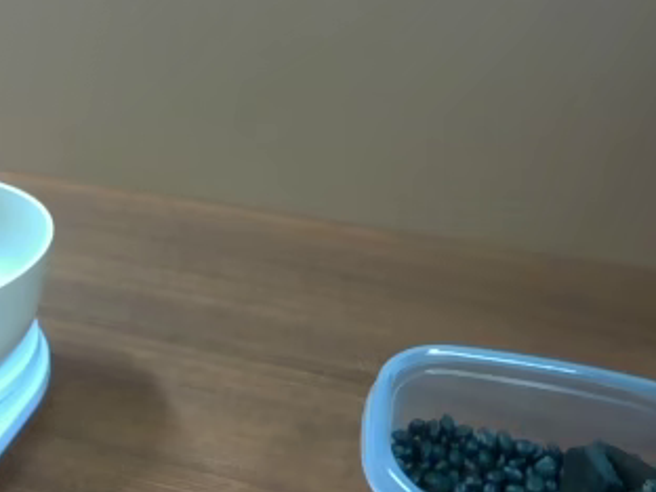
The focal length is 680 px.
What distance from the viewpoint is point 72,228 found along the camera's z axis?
561mm

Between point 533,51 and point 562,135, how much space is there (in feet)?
0.244

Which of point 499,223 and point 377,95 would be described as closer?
point 377,95

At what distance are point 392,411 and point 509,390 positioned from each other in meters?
0.062

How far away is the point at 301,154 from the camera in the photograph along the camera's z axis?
613mm

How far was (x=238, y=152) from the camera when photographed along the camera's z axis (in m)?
0.620

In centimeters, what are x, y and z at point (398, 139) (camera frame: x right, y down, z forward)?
(5.9, -9.2, 59.8)

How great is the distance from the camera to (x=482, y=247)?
2.054 feet

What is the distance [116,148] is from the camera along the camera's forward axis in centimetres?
63.2

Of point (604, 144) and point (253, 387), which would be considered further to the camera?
point (604, 144)

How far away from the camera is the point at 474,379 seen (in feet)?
1.114

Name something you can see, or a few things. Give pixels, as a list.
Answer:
- clear tub (394, 448)

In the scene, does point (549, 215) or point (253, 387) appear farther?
point (549, 215)

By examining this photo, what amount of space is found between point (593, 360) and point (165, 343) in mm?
288

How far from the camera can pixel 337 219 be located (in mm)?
637

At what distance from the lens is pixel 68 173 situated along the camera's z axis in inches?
25.57

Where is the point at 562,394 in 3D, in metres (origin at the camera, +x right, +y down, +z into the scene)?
(0.110, 0.070, 0.340)

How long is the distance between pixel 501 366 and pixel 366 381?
113 millimetres
